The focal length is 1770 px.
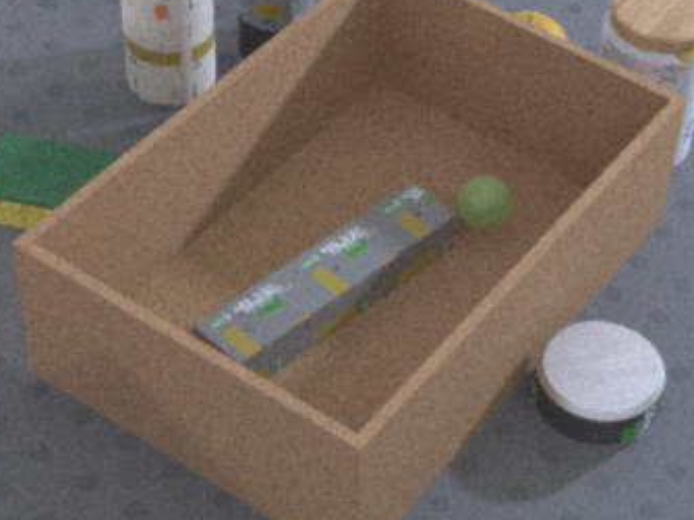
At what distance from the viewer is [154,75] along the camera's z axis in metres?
1.337

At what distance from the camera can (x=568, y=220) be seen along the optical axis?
3.677 feet

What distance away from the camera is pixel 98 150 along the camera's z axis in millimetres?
1283

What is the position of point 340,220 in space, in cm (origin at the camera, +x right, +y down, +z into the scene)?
(-0.4, -2.8, 128.0)

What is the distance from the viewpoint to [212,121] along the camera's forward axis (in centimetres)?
120.6

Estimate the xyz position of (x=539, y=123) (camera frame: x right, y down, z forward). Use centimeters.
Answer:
(14.2, -10.1, 130.1)

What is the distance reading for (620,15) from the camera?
1245mm

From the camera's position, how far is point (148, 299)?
1.224m

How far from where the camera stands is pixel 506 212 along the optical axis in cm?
125.6

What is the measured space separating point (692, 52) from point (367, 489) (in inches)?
16.67

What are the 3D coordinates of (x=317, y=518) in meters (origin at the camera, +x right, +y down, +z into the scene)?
(-0.017, 0.155, 1.069)

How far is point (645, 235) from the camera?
1.275 meters

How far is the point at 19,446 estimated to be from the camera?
114.1 centimetres
